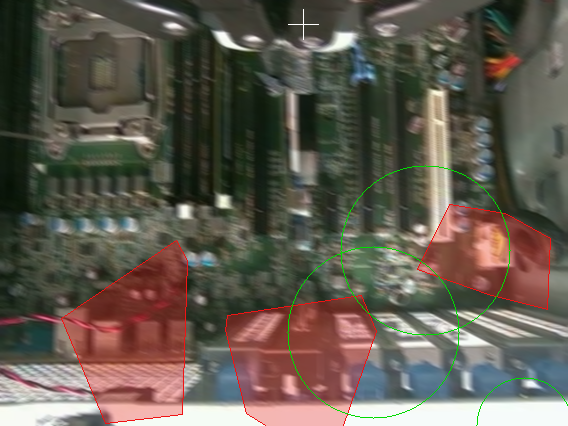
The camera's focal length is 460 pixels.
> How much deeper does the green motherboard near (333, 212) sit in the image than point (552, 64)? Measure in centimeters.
The gap is 5.4 centimetres.
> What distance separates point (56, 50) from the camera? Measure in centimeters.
28.6 centimetres or so.
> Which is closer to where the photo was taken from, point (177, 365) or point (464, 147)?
Point (177, 365) is in front.
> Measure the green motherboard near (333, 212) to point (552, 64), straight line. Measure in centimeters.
About 13.1 centimetres apart.
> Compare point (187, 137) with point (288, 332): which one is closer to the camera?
Point (288, 332) is nearer.
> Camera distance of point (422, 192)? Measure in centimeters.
Close to 26.1 centimetres.
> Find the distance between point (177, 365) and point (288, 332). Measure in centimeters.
Close to 7.2 centimetres.
